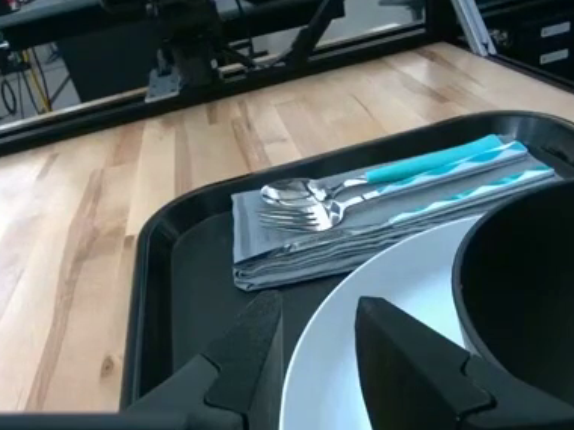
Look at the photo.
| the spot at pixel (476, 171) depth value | 38.7 centimetres |
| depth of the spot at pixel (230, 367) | 7.0 centimetres |
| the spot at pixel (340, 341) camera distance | 24.5 centimetres |
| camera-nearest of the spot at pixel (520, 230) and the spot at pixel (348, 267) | The spot at pixel (520, 230) |
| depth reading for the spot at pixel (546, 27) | 70.6 centimetres |
